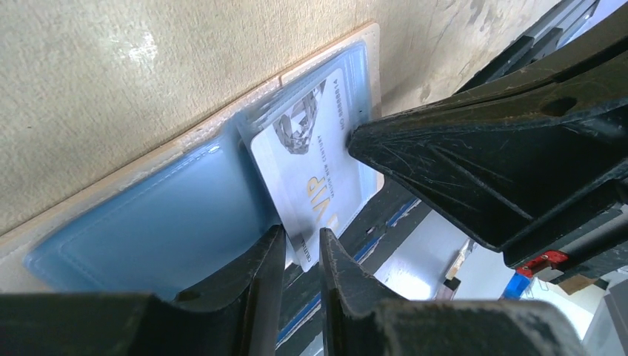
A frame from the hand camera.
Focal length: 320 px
Q: From the wrist camera view, how far is the white credit card @ (321, 185) from the fingertips?
A: About 2.4 cm.
